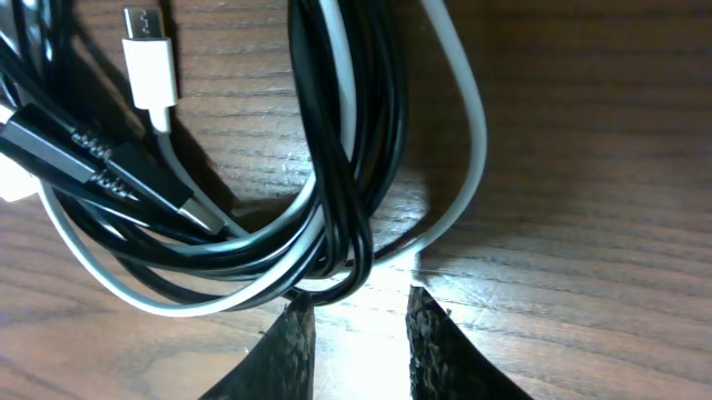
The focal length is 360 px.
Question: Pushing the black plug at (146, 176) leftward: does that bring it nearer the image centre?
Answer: No.

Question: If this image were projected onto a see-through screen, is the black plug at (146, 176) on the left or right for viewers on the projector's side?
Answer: Left.

